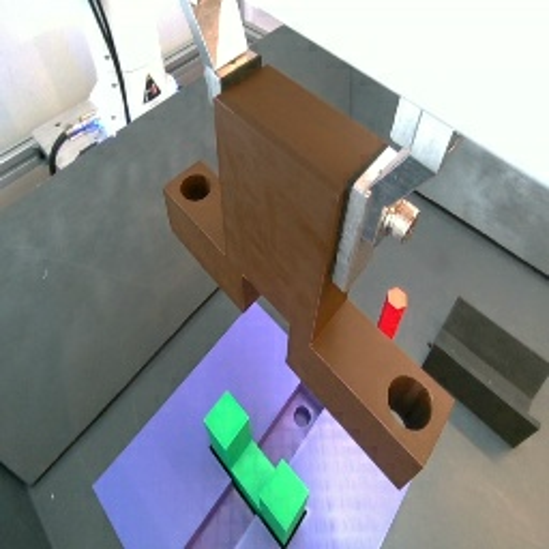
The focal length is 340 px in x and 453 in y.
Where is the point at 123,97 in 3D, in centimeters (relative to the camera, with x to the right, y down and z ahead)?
(-23.1, -21.5, 53.2)

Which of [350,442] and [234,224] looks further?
[350,442]

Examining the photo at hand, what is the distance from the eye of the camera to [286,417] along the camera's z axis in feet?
1.25

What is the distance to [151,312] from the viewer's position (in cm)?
44.8

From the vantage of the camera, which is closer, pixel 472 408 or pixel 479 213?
pixel 472 408

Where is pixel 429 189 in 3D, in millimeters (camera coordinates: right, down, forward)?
(286, -115, 589)

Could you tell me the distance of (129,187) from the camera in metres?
0.43

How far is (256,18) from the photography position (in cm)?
97.9

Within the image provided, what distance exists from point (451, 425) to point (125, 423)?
401 mm

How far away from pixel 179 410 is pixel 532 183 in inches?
22.53

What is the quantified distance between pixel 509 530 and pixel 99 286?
1.652 feet

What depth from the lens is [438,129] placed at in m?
0.09

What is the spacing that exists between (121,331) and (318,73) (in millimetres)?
469

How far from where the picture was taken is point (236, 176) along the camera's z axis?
14.7cm

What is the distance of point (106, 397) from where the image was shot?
1.370 feet

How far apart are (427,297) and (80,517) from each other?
0.50m

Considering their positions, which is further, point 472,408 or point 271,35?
point 271,35

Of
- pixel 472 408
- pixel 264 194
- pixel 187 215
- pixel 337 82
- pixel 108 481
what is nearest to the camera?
pixel 264 194

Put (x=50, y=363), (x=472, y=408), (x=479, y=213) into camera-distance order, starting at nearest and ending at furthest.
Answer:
(x=50, y=363), (x=472, y=408), (x=479, y=213)

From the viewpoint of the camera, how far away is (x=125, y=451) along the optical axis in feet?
1.14

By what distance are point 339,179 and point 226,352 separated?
1.019 feet

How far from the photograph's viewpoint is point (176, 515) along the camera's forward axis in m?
0.32

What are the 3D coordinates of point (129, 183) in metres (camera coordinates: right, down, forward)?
(-0.177, -0.090, 0.428)
